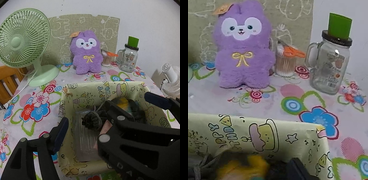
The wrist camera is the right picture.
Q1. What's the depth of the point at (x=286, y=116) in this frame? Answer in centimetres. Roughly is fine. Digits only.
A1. 31

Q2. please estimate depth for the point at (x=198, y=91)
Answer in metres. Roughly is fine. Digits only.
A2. 0.35

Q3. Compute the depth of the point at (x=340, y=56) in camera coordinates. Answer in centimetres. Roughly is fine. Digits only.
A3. 34

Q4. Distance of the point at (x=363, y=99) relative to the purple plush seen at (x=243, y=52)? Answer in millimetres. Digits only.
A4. 334

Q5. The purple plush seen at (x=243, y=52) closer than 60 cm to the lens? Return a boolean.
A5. true

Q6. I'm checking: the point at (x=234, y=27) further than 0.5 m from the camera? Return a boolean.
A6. false

